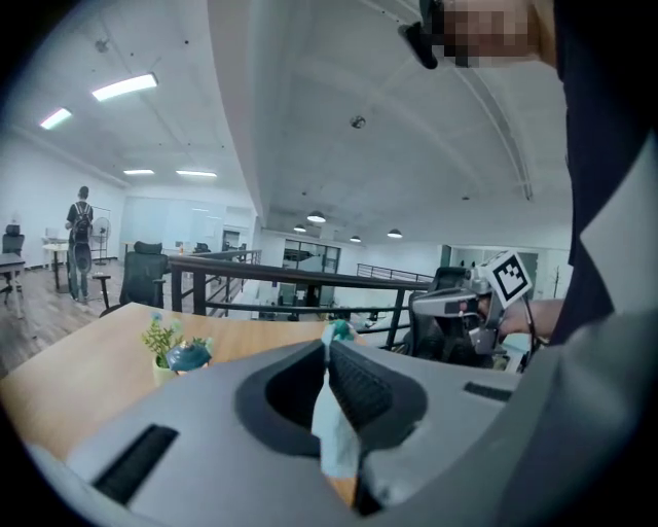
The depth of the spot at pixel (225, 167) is three hundred sixty-two centimetres.
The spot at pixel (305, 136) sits two hundred fifty-five centimetres from the camera.
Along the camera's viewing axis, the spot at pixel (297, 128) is two hundred thirty-four centimetres out.
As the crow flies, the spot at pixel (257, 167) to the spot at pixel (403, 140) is two hundred fifty-seven centimetres.
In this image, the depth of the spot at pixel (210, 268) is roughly sixty-nine centimetres.
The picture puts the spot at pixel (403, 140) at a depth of two hundred twenty-three centimetres.
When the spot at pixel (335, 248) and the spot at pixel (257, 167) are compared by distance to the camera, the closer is the spot at pixel (257, 167).
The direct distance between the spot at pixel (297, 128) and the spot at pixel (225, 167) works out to two hundred seventy-five centimetres.
